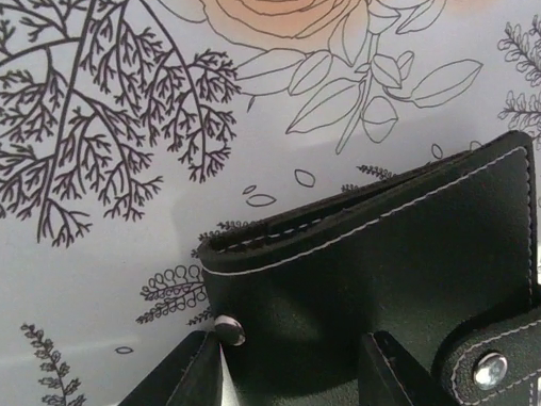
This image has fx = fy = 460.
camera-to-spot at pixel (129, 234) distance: 8.4 centimeters.
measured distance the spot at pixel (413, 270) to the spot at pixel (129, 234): 5.6 centimeters.
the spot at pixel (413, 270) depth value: 9.4 centimeters.
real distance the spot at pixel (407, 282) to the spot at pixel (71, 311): 6.5 centimeters.
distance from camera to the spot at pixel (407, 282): 9.5 centimeters.
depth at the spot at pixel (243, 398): 9.5 centimeters.
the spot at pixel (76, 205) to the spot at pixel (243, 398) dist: 5.1 centimeters.
